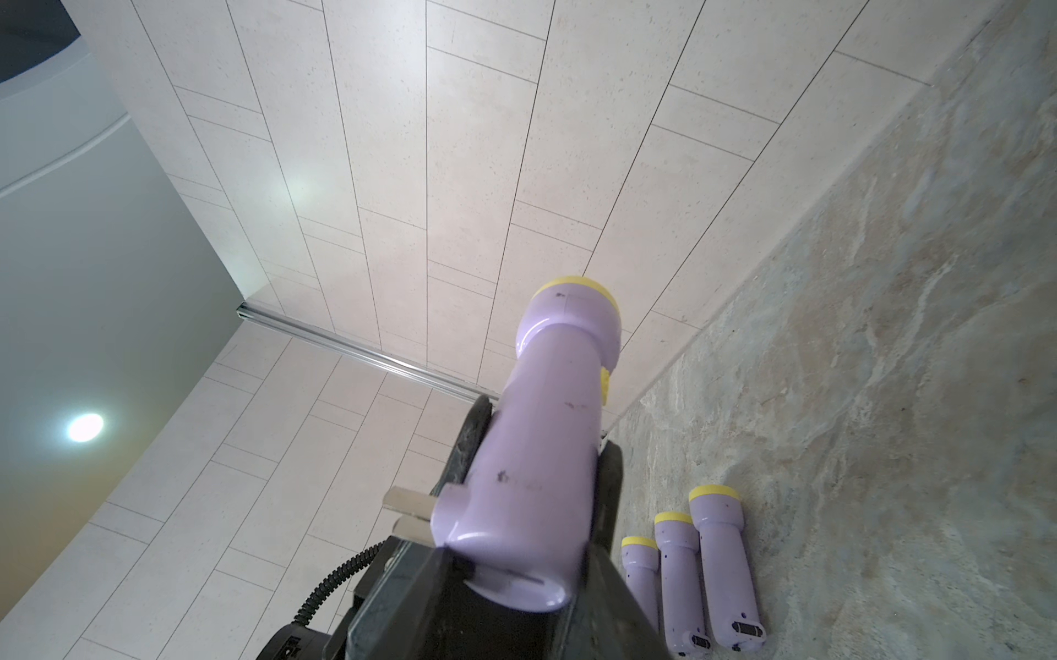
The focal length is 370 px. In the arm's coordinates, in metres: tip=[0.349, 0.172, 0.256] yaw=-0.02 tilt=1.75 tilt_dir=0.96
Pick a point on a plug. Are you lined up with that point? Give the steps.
Plug: pixel (406, 512)
Where the gripper would land if it went straight down: (532, 568)
Offset right in the image ≈ -0.001 m
Offset up in the image ≈ 0.009 m
Image right, in the arm's axes = (cos(yaw), sin(yaw)) = (cos(-0.02), sin(-0.02)) = (1.000, -0.020)
Image up, in the arm's axes = (-sin(yaw), cos(yaw)) = (0.020, 1.000)
Move = offset right × image right + offset up × image up = -0.001 × (1.000, -0.020) + 0.009 × (0.020, 1.000) = (-0.001, 0.009) m
New position = tip + move = (0.349, 0.172) + (-0.001, 0.009) = (0.348, 0.181) m
Distance to move = √((-0.001)² + 0.009²) = 0.009 m
Lined up (within 0.02 m)? 0.009 < 0.02, so yes
